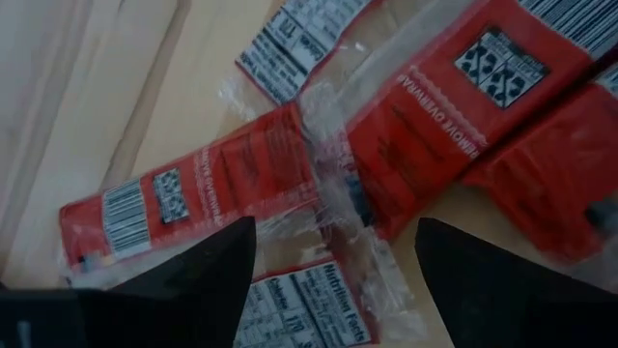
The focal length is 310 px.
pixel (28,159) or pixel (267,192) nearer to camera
pixel (267,192)
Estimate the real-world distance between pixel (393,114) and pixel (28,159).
20.2 centimetres
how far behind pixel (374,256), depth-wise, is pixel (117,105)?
4.2 centimetres
